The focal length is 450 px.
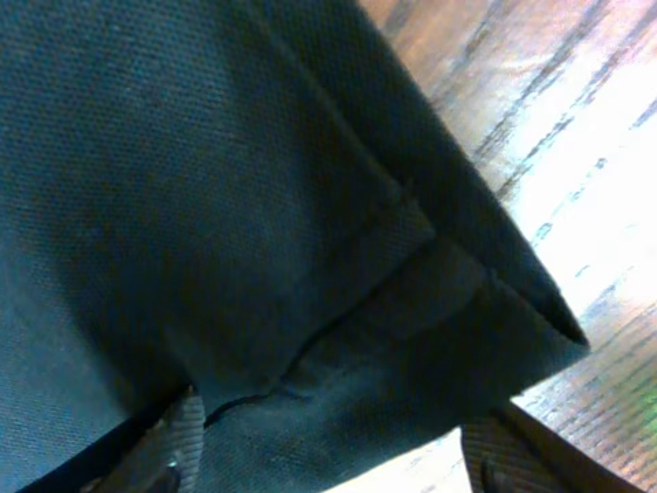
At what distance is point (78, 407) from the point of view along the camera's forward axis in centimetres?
9.3

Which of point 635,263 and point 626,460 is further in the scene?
point 626,460

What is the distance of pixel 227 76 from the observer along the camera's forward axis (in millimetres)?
62

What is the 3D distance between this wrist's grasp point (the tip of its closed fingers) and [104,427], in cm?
4.9

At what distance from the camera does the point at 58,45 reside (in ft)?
0.199

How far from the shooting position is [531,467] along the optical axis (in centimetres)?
6.5

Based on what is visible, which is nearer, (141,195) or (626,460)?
(141,195)

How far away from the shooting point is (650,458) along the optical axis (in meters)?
0.105

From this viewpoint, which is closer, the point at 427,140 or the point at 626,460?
the point at 427,140

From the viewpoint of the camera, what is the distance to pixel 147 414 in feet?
0.247

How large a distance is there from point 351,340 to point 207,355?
0.028m

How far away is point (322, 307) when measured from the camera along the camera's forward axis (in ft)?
0.255

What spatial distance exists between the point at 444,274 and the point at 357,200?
18 mm

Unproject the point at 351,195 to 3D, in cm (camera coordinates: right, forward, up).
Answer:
(0.4, 7.0, 0.8)

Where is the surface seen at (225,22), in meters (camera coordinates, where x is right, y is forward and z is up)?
(-0.014, 0.060, 0.030)

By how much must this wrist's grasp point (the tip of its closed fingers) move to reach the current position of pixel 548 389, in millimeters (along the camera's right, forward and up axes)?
(47, 0, 4)

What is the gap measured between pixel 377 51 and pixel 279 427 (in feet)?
0.235

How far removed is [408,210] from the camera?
0.070 metres

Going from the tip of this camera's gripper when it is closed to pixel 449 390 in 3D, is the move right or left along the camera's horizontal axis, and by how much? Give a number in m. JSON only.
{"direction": "right", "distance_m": 0.022}

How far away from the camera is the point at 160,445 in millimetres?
75

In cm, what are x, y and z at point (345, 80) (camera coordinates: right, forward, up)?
(0.2, 6.4, 2.4)

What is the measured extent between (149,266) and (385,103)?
0.158 ft

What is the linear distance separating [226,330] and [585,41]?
7.5cm
